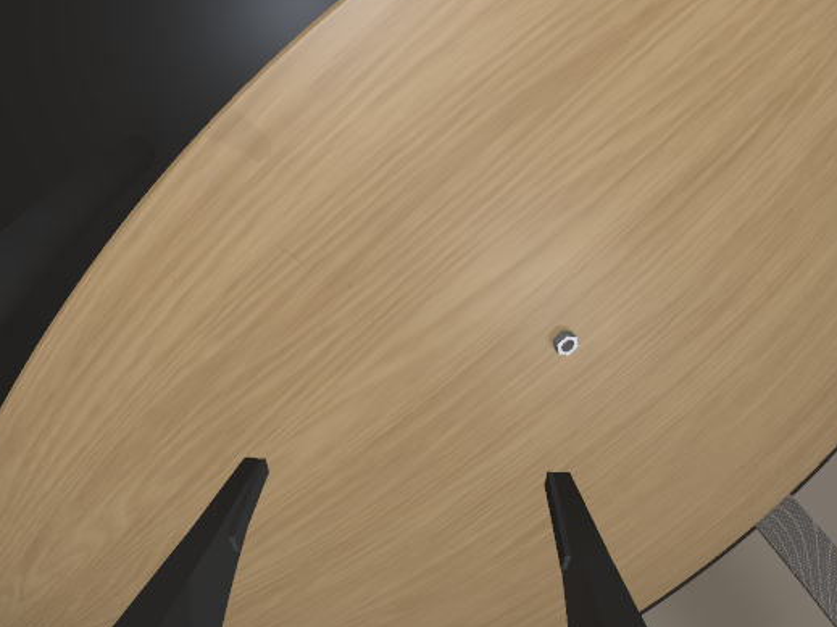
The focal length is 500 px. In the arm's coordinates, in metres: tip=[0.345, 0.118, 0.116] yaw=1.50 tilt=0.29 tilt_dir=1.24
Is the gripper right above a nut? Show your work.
Nut: pixel (566, 345)
Where the gripper would land: (358, 307)
Offset right in the image ≈ 0.119 m
Offset up in the image ≈ -0.041 m
Image right, in the arm's axes = (cos(yaw), sin(yaw)) = (cos(1.50), sin(1.50)) = (0.071, 0.997)
Image up, in the arm's axes = (-sin(yaw), cos(yaw)) = (-0.997, 0.071)
Move = offset right × image right + offset up × image up = 0.119 × (0.071, 0.997) + (-0.041) × (-0.997, 0.071) = (0.049, 0.116) m
Goal = tip + move = (0.345, 0.118) + (0.049, 0.116) = (0.394, 0.234) m
Distance to move = √(0.049² + 0.116²) = 0.126 m
Lined up (within 0.02 m)? 0.126 ≥ 0.02, so no
